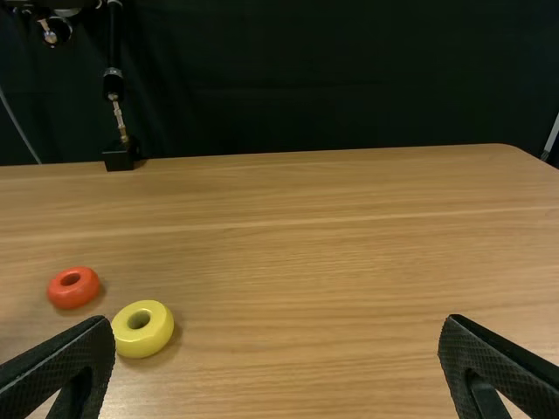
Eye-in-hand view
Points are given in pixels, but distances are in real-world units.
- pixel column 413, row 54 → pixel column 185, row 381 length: 27 inches
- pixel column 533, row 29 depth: 25 inches
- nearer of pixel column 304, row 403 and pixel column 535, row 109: pixel column 304, row 403
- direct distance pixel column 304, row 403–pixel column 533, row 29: 31 inches
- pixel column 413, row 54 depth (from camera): 26 inches
